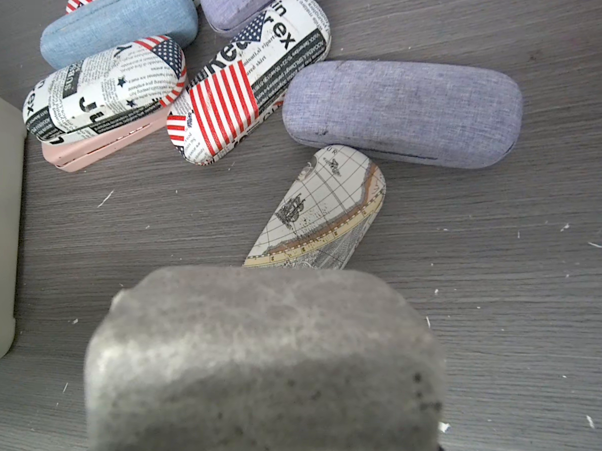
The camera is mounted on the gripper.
### If you covered the half of the photo that does show the part of the grey fabric case seen at (429, 114), which half would stay visible, right or left?
a) left
b) right
a

### Would the part of the grey fabric case seen at (429, 114) be in the half of this photo touching the neighbouring image if the neighbour went on the left?
a) no
b) yes
a

